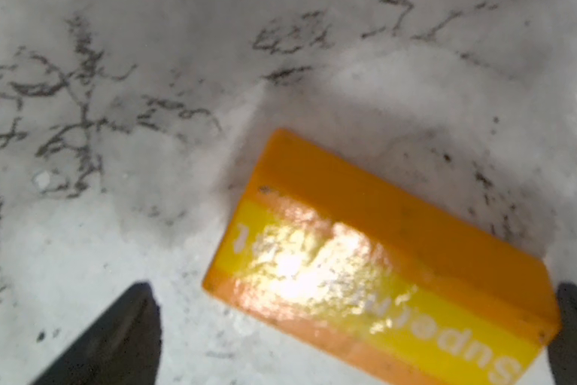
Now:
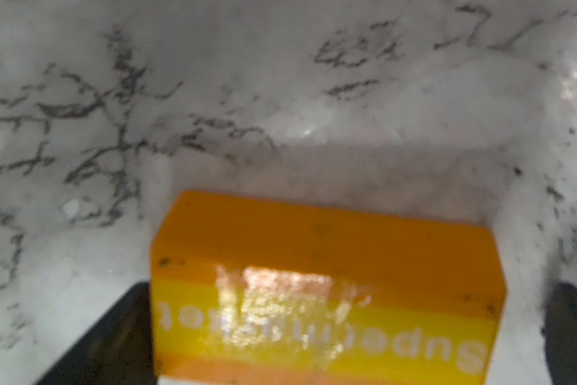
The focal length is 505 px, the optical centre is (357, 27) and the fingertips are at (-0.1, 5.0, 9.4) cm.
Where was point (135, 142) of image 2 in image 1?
[96, 119]
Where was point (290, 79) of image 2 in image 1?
[232, 64]
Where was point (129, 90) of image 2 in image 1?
[89, 72]
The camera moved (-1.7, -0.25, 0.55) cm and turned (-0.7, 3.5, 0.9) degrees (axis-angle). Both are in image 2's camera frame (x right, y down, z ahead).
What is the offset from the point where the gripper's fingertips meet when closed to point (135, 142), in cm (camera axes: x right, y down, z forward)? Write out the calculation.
In image 1: (96, 119)
Lens distortion: small
Without the rotation = (96, 119) rotated by (0.7, -3.5, -0.9) degrees = (58, 120)
Parallax in x = 58 - 135 = -77 px
Pixels from centre = 58 - 357 = -299 px
Depth = (focal length × move right - pixels from centre × move ahead) / parallax = (505 × (-1.7) - (-299) × 0.55) / (-77) = (-858.5 - (-164.45)) / (-77) = -694.05 / (-77) = 9.0 cm
Right of the camera ≈ -4.0 cm
Down from the camera ≈ 1.9 cm
From the fingertips = (right, down, depth) - fingertips = (-4.0, 1.9, 9.0) - (-0.1, 5.0, 9.4) = (-3.9, -3.1, -0.4) cm
Between the fingers? no
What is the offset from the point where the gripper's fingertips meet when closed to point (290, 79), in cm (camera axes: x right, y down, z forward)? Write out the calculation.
In image 1: (232, 64)
Lens distortion: small
Without the rotation = (232, 64) rotated by (0.7, -3.5, -0.9) degrees = (199, 61)
Parallax in x = 199 - 290 = -91 px
Pixels from centre = 199 - 357 = -158 px
Depth = (focal length × move right - pixels from centre × move ahead) / parallax = (505 × (-1.7) - (-158) × 0.55) / (-91) = (-858.5 - (-86.9)) / (-91) = -771.6 / (-91) = 8.5 cm
Right of the camera = (x - centre x) × depth / focal length = (290 - 357) × 8.5 / 505 = -1.1 cm
Down from the camera = (y - centre y) × depth / focal length = (79 - 27) × 8.5 / 505 = 0.9 cm
From the fingertips = (right, down, depth) - fingertips = (-1.1, 0.9, 8.5) - (-0.1, 5.0, 9.4) = (-1.0, -4.1, -0.9) cm
Between the fingers? no
